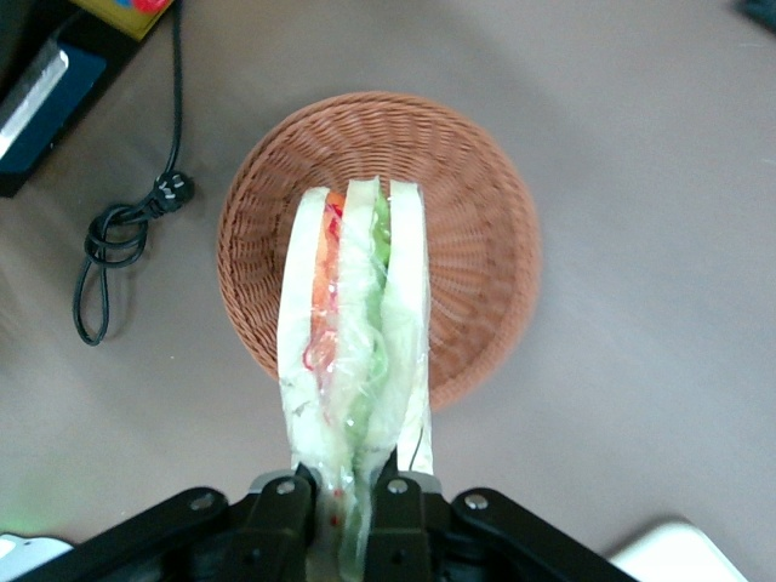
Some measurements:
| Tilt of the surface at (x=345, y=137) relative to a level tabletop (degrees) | 56 degrees |
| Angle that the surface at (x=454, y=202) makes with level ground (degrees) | 2 degrees |
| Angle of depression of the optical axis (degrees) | 79 degrees |
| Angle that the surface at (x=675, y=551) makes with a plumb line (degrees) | 90 degrees |
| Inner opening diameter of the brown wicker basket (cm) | 26.8 cm |
